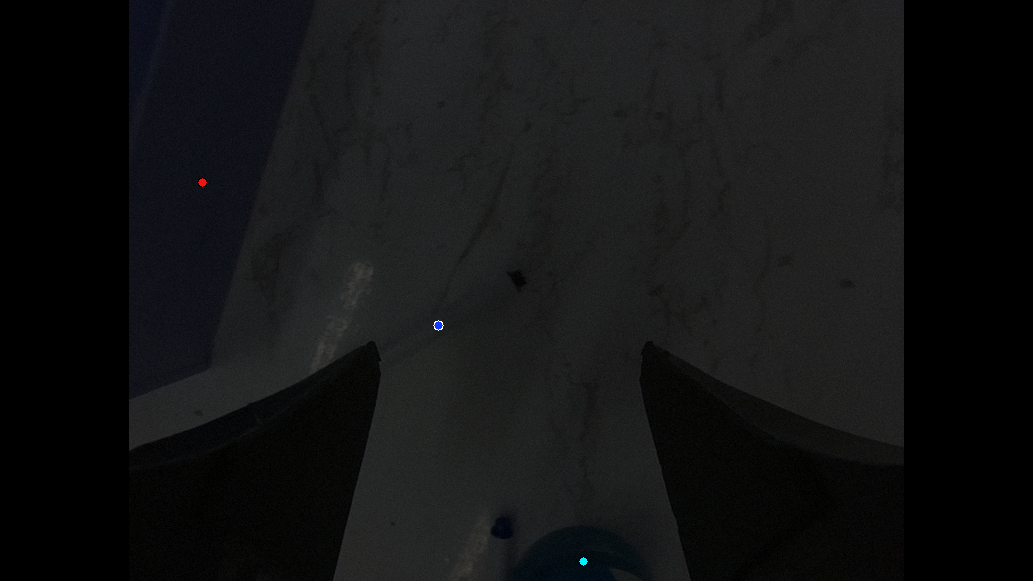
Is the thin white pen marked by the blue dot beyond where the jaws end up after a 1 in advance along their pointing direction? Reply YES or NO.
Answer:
YES
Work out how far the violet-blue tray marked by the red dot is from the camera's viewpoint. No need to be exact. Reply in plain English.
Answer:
The range from the camera to the violet-blue tray marked by the red dot is 6 in.
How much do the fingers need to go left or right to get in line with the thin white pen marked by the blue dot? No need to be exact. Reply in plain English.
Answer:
Centering the tool tip on the thin white pen marked by the blue dot calls for a sideways translation of 1 in left.
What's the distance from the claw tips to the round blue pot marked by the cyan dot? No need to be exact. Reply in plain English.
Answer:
The straight-line distance between the gripper tips and the round blue pot marked by the cyan dot is 4 in.
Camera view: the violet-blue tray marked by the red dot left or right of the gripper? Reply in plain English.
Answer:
To bring the tool in line with the violet-blue tray marked by the red dot, nudge it left.
